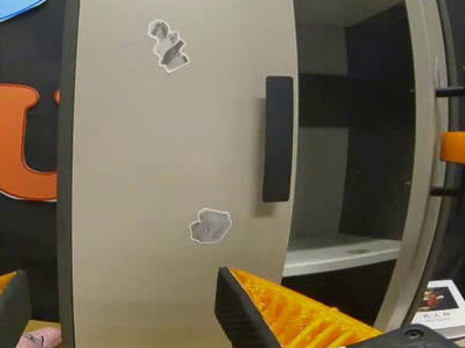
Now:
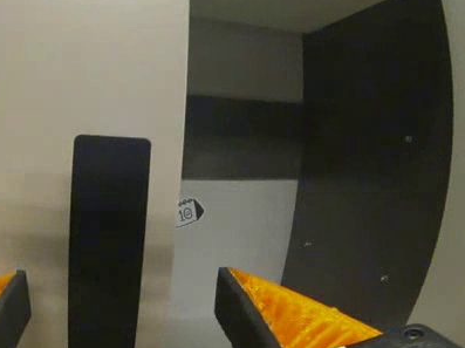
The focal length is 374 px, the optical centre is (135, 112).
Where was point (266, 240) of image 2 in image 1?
[333, 169]
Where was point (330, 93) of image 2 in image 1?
[366, 67]
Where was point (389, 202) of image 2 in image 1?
[406, 132]
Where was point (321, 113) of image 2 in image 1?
[361, 81]
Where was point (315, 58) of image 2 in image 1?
[353, 45]
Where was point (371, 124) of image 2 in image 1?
[391, 85]
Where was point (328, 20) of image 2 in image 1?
[361, 18]
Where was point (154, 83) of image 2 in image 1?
[284, 58]
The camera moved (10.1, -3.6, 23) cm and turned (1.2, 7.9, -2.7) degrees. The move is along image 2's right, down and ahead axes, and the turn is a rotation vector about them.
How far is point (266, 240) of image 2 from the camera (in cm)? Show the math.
In image 1: (333, 169)
Lens distortion: too large to triangulate
Depth by eye ≈ 47.7 cm
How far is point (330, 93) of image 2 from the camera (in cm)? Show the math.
In image 1: (366, 67)
Lens distortion: too large to triangulate
Depth by eye ≈ 41.6 cm
